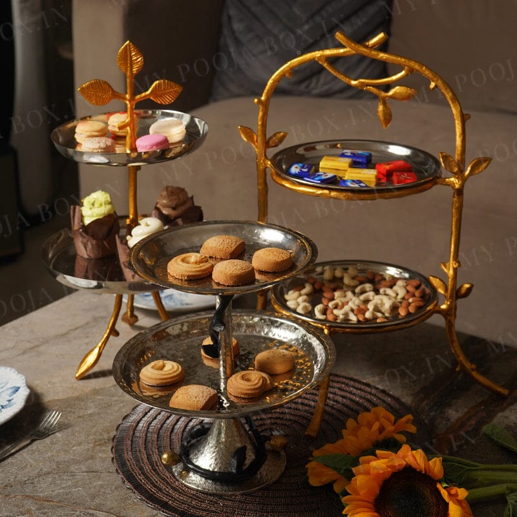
From the lens, pixel (x=89, y=407) is about 1.52 m away.
The round silver plate at (x=196, y=371) lies at roughly 1.37 m from the camera.
A string stretched from the round silver plate at (x=196, y=371) to the cupcake with green frosting at (x=95, y=226) would measure 0.29 m.
The 3D distance between the blue and white plate at (x=174, y=301) and the tiered dessert stand at (x=388, y=190) comes to 0.43 m.
